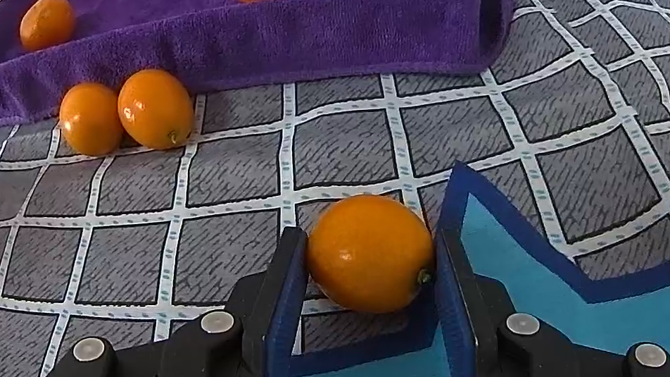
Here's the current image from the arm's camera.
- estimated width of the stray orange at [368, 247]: 3 cm.
